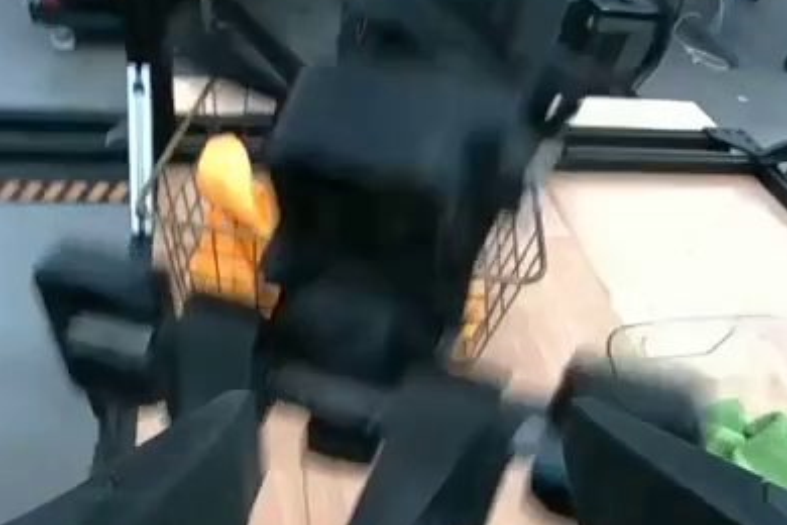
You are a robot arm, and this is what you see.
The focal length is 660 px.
For the hand to aim right at the towel at (x=765, y=445), up or down according to its camera?

Down.

For alignment with the towel at (x=765, y=445), would you move the gripper left or right?

Right.

What's the along-axis gap between the gripper tips and the towel at (x=765, y=445) (cm)?

25.3 centimeters.

